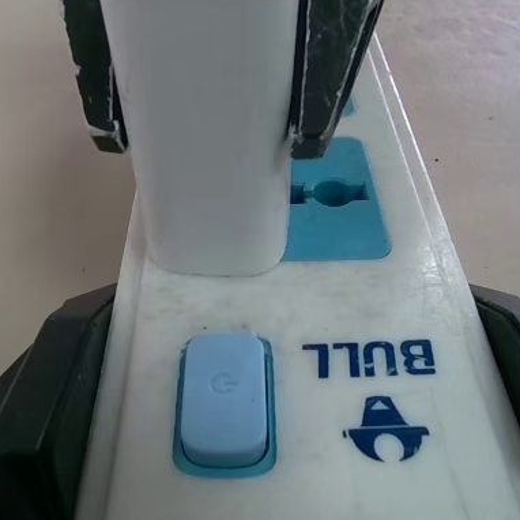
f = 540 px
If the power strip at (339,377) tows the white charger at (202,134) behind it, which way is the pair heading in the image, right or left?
Right

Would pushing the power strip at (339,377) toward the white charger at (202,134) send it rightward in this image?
No

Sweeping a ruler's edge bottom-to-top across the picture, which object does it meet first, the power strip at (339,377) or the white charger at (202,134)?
The power strip

